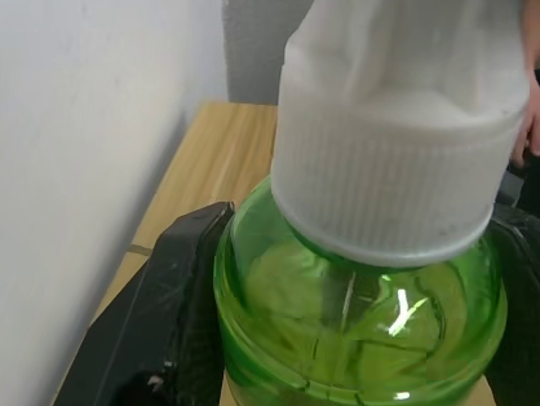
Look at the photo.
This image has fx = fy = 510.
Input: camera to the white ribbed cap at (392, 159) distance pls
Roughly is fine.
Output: Maybe 5 cm.
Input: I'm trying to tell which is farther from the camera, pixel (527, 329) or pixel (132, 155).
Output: I'd go with pixel (132, 155).
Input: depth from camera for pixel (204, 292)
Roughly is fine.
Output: It's 7 cm away.
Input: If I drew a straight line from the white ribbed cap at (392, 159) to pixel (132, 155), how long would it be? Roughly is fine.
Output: My estimate is 37 cm.
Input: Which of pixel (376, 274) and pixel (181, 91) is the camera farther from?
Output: It would be pixel (181, 91).
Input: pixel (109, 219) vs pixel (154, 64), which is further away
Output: Pixel (154, 64) is more distant.
